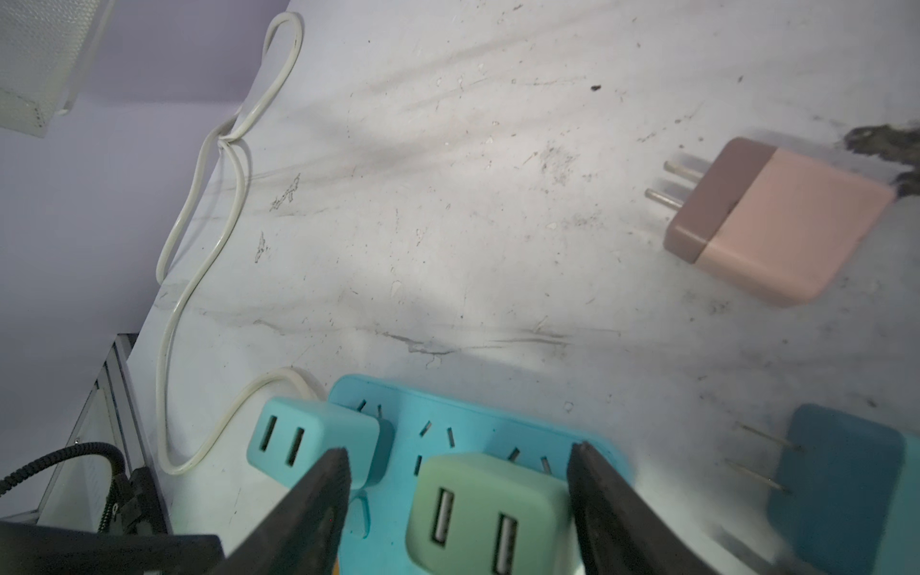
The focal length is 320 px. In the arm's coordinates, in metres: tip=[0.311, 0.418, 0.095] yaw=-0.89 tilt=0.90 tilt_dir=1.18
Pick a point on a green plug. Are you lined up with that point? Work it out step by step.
Green plug: pixel (490, 518)
Going straight down, the gripper lands at: (451, 463)
Offset right in the image ≈ 0.014 m
Offset up in the image ≈ -0.009 m
Image right, in the arm's axes = (cos(yaw), sin(yaw)) = (cos(-0.89), sin(-0.89)) = (0.629, -0.777)
Image up, in the arm's axes = (-sin(yaw), cos(yaw)) = (0.777, 0.629)
Move = offset right * image right + offset up * image up = 0.014 * (0.629, -0.777) + (-0.009) * (0.777, 0.629) = (0.002, -0.017) m
Target = tip + move = (0.311, 0.418) + (0.002, -0.017) = (0.313, 0.401) m
Length of the move = sqrt(0.002^2 + (-0.017)^2) = 0.017 m
Lined up (within 0.02 m)? 0.017 < 0.02, so yes
